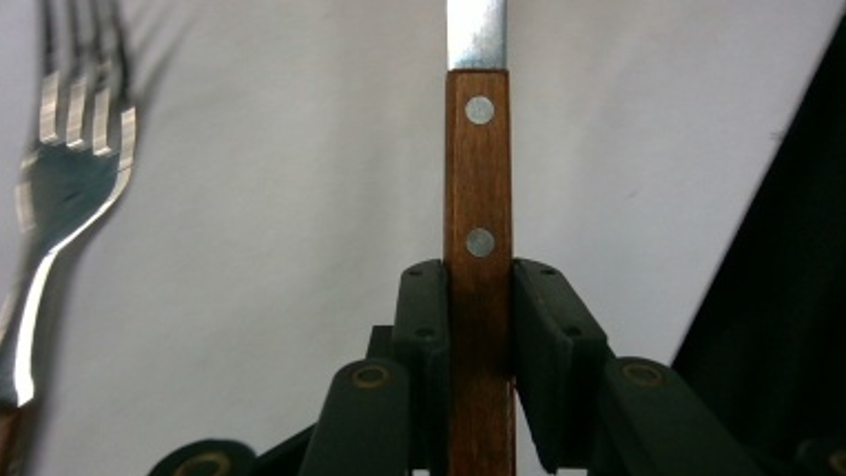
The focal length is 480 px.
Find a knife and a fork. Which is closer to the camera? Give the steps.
Knife: pixel (479, 222), depth ≈ 8.7 cm
Fork: pixel (65, 167), depth ≈ 12.5 cm
Compare the depths: 8.7 < 12.5
Closer to the camera: knife
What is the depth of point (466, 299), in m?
0.087
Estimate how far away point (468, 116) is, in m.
0.086
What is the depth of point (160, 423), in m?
0.126
